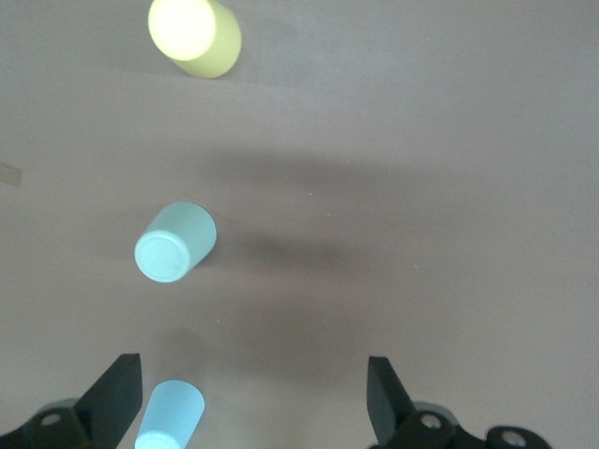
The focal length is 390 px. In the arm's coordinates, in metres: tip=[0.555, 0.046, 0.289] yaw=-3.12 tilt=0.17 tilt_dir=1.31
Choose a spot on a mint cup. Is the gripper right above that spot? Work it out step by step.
Mint cup: at (174, 242)
Where the gripper would land: (283, 208)
Gap right in the image ≈ -0.103 m
Gap up in the image ≈ -0.014 m
Image right, in the arm's axes = (cos(yaw), sin(yaw)) = (cos(-3.12), sin(-3.12)) = (-1.000, -0.022)
Image up, in the arm's axes = (-sin(yaw), cos(yaw)) = (0.022, -1.000)
Move = gap right * image right + gap up * image up = -0.103 * (-1.000, -0.022) + (-0.014) * (0.022, -1.000) = (0.103, 0.016) m
Target = tip + move = (0.555, 0.046) + (0.103, 0.016) = (0.658, 0.062) m
Distance to move = sqrt(0.103^2 + 0.016^2) = 0.104 m
Lined up (within 0.02 m)? 0.104 >= 0.02, so no
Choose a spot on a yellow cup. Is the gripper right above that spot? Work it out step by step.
Yellow cup: at (193, 31)
Where the gripper would land: (283, 208)
Gap right in the image ≈ -0.069 m
Gap up in the image ≈ 0.172 m
Image right, in the arm's axes = (cos(yaw), sin(yaw)) = (cos(-3.12), sin(-3.12)) = (-1.000, -0.022)
Image up, in the arm's axes = (-sin(yaw), cos(yaw)) = (0.022, -1.000)
Move = gap right * image right + gap up * image up = -0.069 * (-1.000, -0.022) + 0.172 * (0.022, -1.000) = (0.073, -0.170) m
Target = tip + move = (0.555, 0.046) + (0.073, -0.170) = (0.628, -0.124) m
Distance to move = sqrt(0.073^2 + (-0.170)^2) = 0.185 m
Lined up (within 0.02 m)? 0.185 >= 0.02, so no
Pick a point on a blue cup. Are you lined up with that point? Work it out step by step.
Blue cup: at (170, 422)
Where the gripper would land: (283, 208)
Gap right in the image ≈ -0.141 m
Gap up in the image ≈ -0.258 m
Image right, in the arm's axes = (cos(yaw), sin(yaw)) = (cos(-3.12), sin(-3.12)) = (-1.000, -0.022)
Image up, in the arm's axes = (-sin(yaw), cos(yaw)) = (0.022, -1.000)
Move = gap right * image right + gap up * image up = -0.141 * (-1.000, -0.022) + (-0.258) * (0.022, -1.000) = (0.135, 0.261) m
Target = tip + move = (0.555, 0.046) + (0.135, 0.261) = (0.690, 0.307) m
Distance to move = sqrt(0.135^2 + 0.261^2) = 0.294 m
Lined up (within 0.02 m)? 0.294 >= 0.02, so no
